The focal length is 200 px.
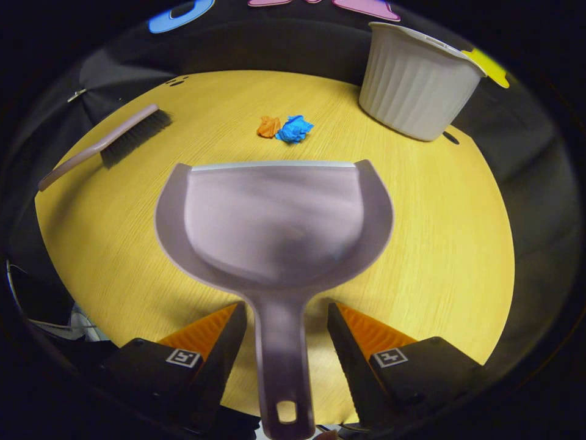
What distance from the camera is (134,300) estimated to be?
0.447 feet

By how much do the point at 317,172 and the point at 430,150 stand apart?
26.4cm

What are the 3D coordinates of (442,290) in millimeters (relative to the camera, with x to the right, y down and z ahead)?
(172, 89, 159)

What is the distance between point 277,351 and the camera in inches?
4.14

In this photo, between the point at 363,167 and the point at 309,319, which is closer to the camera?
the point at 309,319

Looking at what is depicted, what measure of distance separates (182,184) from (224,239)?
89 mm

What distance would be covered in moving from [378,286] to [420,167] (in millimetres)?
225

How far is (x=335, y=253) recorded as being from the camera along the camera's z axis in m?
0.174

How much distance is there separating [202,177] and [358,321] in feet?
0.718

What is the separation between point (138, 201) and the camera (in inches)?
7.63

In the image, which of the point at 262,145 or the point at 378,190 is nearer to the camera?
the point at 378,190

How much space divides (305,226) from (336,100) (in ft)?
1.145

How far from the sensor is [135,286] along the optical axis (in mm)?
144

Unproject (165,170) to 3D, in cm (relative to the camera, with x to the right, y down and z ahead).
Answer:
(-17.5, -8.0, 22.1)

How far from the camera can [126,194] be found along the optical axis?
0.198 m

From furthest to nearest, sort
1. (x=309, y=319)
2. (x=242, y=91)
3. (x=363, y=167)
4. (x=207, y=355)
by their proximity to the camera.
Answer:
1. (x=242, y=91)
2. (x=363, y=167)
3. (x=309, y=319)
4. (x=207, y=355)

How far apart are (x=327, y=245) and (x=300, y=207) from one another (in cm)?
5.1

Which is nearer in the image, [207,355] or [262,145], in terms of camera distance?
[207,355]

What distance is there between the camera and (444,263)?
0.176 m

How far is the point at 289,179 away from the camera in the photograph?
204 mm

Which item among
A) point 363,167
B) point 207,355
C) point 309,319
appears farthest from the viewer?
point 363,167

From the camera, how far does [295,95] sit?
1.118 feet

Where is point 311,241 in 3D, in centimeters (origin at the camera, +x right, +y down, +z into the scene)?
(1.7, 2.3, 17.8)
